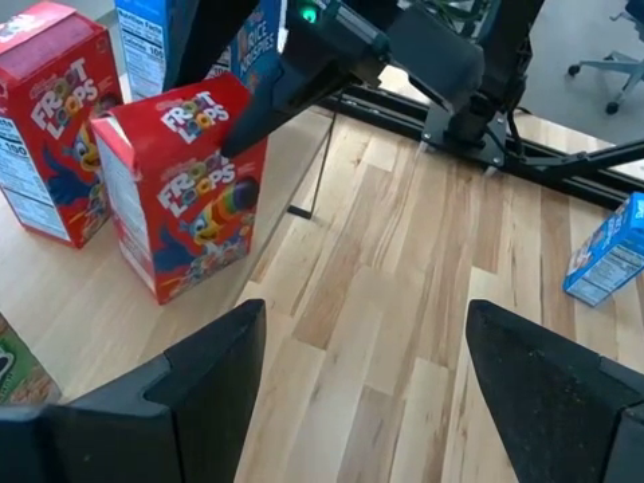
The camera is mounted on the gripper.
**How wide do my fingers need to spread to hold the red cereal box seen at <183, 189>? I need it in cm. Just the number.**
8.3

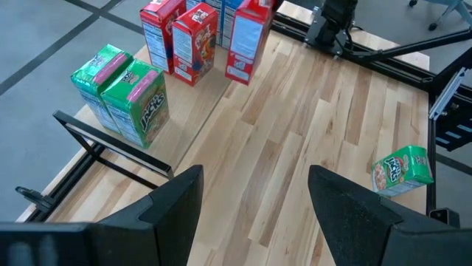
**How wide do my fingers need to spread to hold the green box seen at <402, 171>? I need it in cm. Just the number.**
8.2

